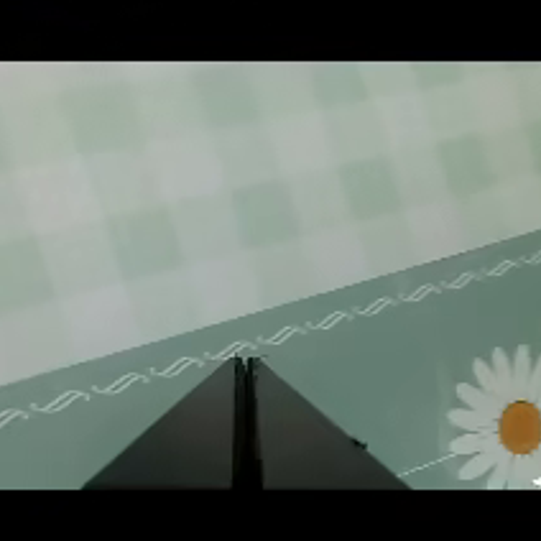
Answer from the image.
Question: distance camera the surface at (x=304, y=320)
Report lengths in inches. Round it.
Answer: approx. 15 in

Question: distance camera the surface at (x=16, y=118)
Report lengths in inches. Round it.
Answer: approx. 14 in

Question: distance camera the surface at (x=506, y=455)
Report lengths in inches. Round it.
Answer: approx. 17 in

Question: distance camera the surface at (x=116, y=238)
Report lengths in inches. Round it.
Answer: approx. 14 in

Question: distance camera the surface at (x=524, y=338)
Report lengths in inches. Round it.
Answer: approx. 17 in

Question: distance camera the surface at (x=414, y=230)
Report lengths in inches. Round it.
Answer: approx. 17 in

